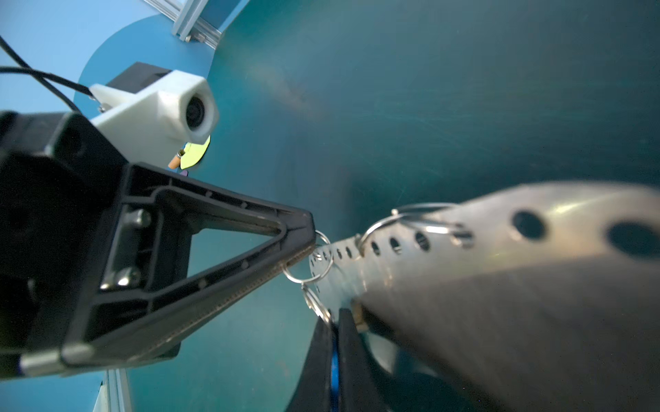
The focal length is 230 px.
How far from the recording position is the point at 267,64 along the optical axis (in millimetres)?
332

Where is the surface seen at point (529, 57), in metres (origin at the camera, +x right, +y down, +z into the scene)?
(0.093, -0.057, 0.108)

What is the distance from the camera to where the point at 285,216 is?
10.5 centimetres

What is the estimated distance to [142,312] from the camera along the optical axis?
77 millimetres

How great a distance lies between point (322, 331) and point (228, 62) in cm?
54.7

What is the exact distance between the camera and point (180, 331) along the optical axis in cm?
8.5

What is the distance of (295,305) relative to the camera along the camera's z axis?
16.6cm

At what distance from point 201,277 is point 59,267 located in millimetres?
38

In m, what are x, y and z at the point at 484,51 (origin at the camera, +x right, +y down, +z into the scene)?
(0.081, -0.068, 0.124)

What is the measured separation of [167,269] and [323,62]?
0.210 m

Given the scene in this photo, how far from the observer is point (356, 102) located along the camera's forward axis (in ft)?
0.593

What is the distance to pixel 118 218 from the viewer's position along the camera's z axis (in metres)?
0.081

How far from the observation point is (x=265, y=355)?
0.569ft

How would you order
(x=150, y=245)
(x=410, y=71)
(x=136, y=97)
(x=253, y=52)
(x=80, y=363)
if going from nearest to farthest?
(x=80, y=363) < (x=150, y=245) < (x=136, y=97) < (x=410, y=71) < (x=253, y=52)

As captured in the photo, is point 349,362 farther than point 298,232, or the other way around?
point 298,232

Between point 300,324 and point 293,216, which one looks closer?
point 293,216

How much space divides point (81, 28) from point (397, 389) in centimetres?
75.2

